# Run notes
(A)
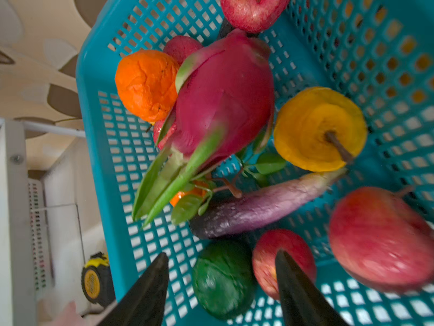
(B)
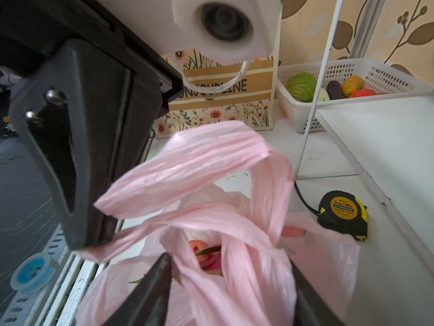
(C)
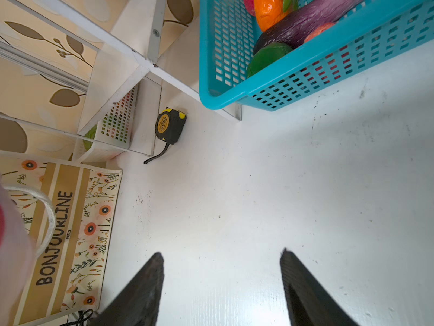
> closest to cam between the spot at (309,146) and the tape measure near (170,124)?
spot at (309,146)
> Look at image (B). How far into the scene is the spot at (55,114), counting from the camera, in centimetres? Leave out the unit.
9.0
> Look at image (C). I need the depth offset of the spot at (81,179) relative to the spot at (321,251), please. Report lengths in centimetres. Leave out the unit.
35.4
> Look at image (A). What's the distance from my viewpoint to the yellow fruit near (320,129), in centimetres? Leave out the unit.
11.3
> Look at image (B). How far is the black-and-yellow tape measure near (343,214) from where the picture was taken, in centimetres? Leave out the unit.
30.0
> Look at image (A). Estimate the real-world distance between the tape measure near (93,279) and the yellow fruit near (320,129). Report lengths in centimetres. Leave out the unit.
39.8
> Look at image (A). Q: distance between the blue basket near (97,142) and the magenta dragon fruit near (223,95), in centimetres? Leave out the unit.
15.5
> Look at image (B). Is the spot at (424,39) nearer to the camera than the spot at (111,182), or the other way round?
spot at (111,182)
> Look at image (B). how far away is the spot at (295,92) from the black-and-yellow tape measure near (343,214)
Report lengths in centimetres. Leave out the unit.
38.4
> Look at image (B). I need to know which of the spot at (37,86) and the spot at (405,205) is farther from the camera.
spot at (405,205)
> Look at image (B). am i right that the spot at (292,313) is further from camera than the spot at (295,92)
no
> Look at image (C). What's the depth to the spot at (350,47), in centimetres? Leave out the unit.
14.1
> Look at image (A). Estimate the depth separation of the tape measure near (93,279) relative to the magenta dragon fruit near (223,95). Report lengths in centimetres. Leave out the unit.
18.2
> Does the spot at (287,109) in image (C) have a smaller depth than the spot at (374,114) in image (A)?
no
